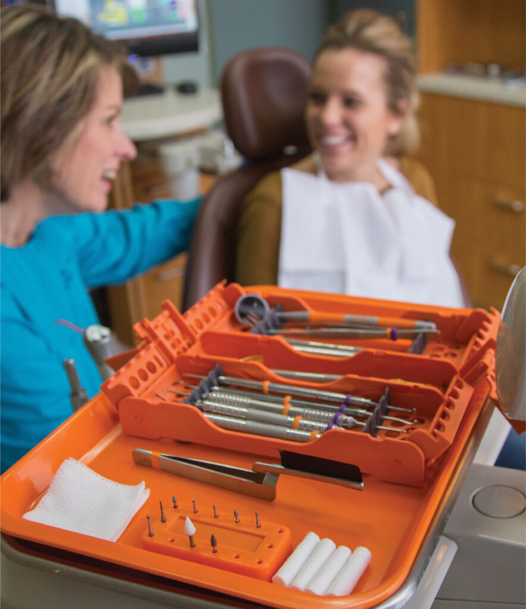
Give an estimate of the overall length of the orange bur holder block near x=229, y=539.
About 0.09 meters, I think.

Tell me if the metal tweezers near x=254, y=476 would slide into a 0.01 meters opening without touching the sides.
No.

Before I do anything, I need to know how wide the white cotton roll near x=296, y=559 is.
Probably around 0.01 meters.

